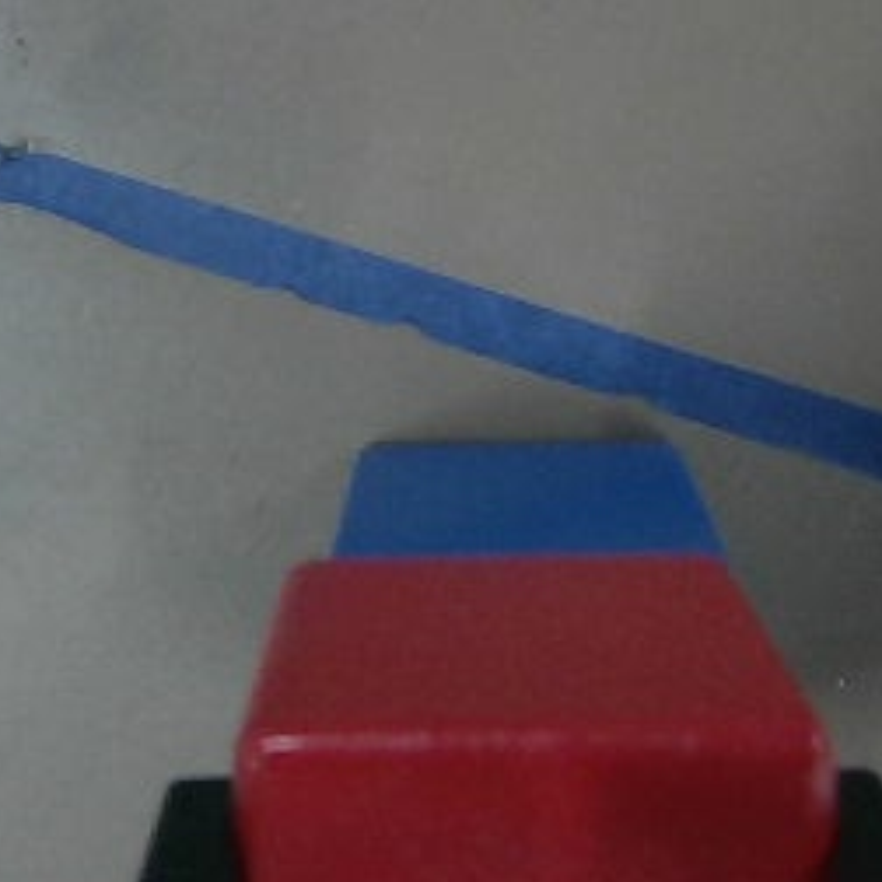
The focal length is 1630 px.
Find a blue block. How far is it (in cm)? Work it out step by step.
Pixel: (537, 495)
Opposite edges: (348, 498), (698, 498)
Size in the image = 698 - 348 = 350 px
True size ≈ 4.7 cm
Distance from the camera = focal length × true size / size in the image = 1630 × 4.7 / 350 = 21.9 cm
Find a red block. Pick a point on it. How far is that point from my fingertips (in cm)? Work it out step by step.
Where the fingertips would meet: pixel (518, 862), depth ≈ 16.0 cm
Red block: pixel (537, 782), depth ≈ 13.9 cm
Forward = object depth - fingertip depth = 13.9 - 16.0 = -2.1 cm
Right of the fingertips ≈ 0.0 cm
Down from the fingertips ≈ -1.5 cm
Total distance = √(forward² + right² + down²) = √((-2.1)² + 0.0² + (-1.5)²) = 2.6 cm
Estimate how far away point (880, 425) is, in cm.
24.0
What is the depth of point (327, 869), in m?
0.139
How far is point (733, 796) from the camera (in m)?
0.138
